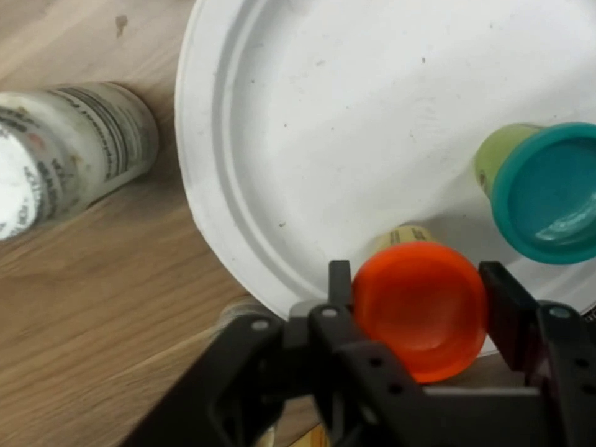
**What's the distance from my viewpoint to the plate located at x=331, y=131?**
205 mm

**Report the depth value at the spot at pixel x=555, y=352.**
95 mm

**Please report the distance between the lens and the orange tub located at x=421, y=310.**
157 mm

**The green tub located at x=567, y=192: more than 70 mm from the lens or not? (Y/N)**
Y

